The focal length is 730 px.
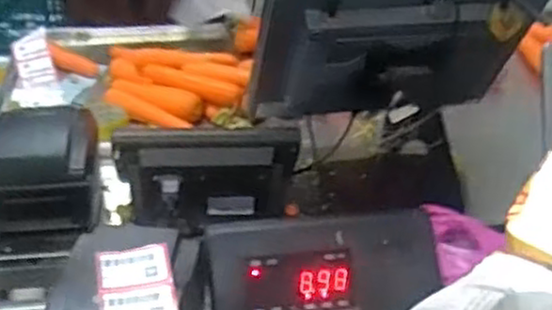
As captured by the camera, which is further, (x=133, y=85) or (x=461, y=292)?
(x=133, y=85)

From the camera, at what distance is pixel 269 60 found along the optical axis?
1.028 m

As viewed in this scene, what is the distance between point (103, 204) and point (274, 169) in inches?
12.33

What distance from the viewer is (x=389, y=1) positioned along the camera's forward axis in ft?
3.122

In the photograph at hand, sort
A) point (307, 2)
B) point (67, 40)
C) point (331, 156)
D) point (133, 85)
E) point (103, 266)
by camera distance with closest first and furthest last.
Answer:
point (103, 266), point (307, 2), point (331, 156), point (133, 85), point (67, 40)

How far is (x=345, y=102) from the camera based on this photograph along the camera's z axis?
1141mm

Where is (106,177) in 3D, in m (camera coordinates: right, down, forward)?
(-0.266, 0.035, 1.137)

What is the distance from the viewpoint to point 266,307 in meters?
0.774

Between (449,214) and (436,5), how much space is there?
0.272 metres

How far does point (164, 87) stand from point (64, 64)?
0.835 ft

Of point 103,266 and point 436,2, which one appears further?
point 436,2

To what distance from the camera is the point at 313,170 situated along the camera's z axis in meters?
1.165

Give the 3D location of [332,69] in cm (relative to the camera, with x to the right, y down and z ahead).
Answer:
(7.9, -12.0, 104.3)

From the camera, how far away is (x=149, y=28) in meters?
1.677

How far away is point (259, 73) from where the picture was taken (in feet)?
3.472

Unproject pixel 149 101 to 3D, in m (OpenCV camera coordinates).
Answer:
(-0.227, -0.096, 1.308)

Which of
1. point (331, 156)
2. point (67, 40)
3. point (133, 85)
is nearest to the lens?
point (331, 156)

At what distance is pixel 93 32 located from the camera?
162.7 centimetres

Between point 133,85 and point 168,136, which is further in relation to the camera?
point 133,85

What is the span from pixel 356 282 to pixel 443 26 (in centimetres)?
38.0

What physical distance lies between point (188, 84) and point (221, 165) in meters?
0.410

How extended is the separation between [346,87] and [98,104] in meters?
0.510

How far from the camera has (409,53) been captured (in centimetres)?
101.7
